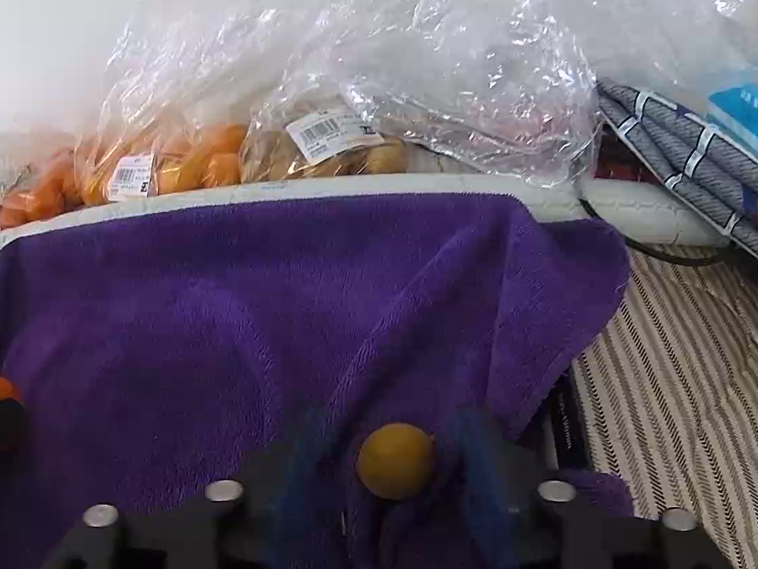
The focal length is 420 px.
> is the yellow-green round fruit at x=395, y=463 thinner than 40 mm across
Yes
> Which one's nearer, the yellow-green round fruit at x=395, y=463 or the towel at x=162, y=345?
The yellow-green round fruit
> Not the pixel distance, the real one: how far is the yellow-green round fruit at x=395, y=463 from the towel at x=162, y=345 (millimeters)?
128 mm
